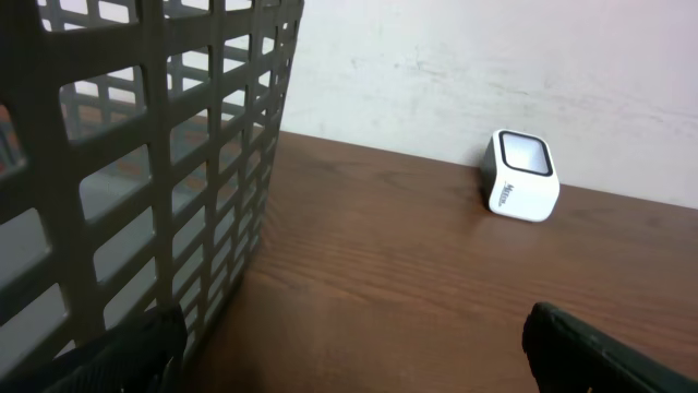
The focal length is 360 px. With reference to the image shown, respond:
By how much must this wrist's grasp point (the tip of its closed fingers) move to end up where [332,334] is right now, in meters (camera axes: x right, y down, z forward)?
(-0.015, 0.077, 0.189)

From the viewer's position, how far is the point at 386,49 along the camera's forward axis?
0.53m

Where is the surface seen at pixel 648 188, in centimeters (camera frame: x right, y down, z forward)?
(52.1, -1.5, 61.4)

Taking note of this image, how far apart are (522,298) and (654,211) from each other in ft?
1.36

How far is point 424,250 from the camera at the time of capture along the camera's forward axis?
1.299 feet

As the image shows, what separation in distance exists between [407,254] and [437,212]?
0.11 meters

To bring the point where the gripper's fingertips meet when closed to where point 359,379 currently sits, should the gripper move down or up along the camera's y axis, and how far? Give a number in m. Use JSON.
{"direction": "down", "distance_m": 0.099}

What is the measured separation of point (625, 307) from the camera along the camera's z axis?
1.222ft

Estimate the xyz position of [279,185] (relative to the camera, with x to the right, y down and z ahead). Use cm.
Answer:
(-9.3, -1.5, 46.0)

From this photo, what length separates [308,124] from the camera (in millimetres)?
604

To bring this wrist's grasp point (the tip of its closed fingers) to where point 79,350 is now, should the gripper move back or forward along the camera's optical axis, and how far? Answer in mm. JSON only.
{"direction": "back", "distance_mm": 28}

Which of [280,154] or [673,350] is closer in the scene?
[673,350]

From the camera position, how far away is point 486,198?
1.642 feet

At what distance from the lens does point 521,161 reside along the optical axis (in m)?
0.49

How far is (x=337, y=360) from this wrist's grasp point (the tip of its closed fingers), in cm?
19.3

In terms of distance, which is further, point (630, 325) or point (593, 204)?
point (593, 204)

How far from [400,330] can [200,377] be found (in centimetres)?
15.8

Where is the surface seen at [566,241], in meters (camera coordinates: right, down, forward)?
(0.283, 0.059, 0.463)

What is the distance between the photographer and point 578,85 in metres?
0.54

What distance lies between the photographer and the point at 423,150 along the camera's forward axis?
2.002 ft

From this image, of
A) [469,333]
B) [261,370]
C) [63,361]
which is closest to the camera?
[63,361]

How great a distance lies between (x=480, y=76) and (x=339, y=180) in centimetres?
27.1

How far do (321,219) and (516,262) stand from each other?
230 mm

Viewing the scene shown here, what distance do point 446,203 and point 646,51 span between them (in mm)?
365

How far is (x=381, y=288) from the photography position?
0.34 metres

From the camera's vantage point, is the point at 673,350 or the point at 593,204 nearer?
the point at 673,350

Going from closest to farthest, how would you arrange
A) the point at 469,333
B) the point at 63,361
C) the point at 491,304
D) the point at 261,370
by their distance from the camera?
the point at 63,361 < the point at 261,370 < the point at 469,333 < the point at 491,304
